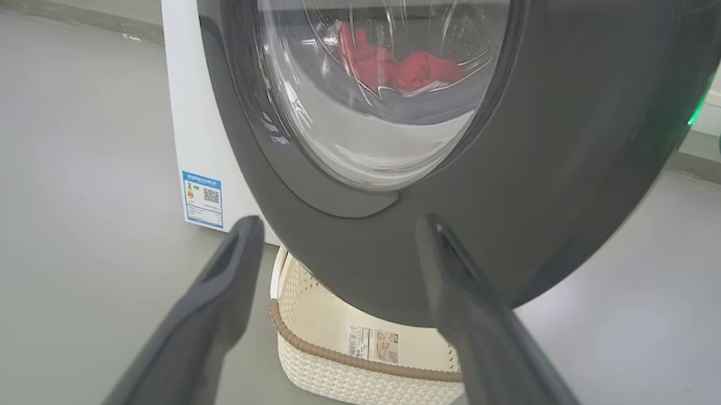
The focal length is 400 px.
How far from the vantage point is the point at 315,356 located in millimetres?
431

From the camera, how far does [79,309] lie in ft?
1.842

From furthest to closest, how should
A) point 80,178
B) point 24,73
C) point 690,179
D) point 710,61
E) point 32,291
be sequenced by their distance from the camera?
point 690,179, point 24,73, point 80,178, point 32,291, point 710,61

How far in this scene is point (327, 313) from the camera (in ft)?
2.064

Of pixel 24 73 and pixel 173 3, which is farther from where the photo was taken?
pixel 24 73

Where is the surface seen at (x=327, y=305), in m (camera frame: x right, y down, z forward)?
(-0.052, 0.162, 0.638)

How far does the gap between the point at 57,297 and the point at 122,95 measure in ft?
2.027

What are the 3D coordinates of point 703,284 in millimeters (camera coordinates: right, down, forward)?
(728, 175, 866)

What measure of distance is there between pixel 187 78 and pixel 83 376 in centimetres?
40.9

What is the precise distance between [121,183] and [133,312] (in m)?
0.311

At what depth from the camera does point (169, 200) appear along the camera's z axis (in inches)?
29.60

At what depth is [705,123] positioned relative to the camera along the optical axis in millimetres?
1317

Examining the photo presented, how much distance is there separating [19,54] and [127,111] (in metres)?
0.468

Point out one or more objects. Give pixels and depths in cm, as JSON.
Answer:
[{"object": "basket", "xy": [356, 385], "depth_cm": 46.3}]

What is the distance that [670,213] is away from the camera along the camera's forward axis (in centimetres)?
106.1

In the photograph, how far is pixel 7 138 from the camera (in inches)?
31.40

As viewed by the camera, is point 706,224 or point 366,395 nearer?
point 366,395

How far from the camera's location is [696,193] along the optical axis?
1.171 metres
